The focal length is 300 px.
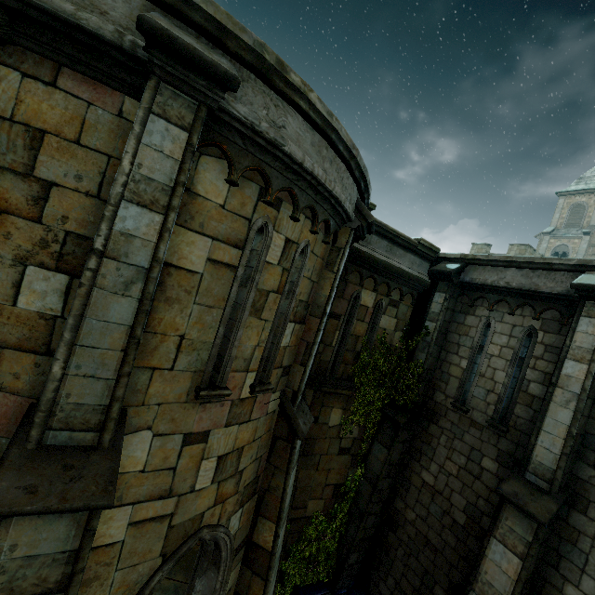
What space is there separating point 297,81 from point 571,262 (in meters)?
6.98

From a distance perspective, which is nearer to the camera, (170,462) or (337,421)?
(170,462)

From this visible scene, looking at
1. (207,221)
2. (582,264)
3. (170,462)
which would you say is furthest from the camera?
(582,264)

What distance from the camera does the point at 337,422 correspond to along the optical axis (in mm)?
8602

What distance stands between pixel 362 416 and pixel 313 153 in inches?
299

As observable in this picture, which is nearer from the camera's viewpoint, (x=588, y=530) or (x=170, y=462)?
(x=170, y=462)

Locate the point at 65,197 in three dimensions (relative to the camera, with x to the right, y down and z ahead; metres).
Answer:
(-2.35, -1.01, 3.02)

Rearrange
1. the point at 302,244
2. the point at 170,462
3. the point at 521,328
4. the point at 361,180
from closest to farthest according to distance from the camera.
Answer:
1. the point at 170,462
2. the point at 302,244
3. the point at 361,180
4. the point at 521,328

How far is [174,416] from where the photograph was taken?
394cm

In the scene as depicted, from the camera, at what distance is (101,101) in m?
3.02

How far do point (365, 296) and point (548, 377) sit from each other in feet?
14.8

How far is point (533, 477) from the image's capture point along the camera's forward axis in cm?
609

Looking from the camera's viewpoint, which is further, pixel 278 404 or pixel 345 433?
pixel 345 433

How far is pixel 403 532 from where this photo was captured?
8.20 metres

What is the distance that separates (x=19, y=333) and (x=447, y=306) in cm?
922

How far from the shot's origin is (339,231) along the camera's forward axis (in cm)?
601

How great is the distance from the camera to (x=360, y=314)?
335 inches

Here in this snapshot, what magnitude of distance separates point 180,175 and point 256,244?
1446 millimetres

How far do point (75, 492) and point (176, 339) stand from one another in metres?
1.72

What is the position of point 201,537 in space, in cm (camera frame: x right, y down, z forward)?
(-148, 369, 457)

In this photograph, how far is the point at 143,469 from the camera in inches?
149

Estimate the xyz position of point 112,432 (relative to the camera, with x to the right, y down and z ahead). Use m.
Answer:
(-2.00, 1.47, 3.23)

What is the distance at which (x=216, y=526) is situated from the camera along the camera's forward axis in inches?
187
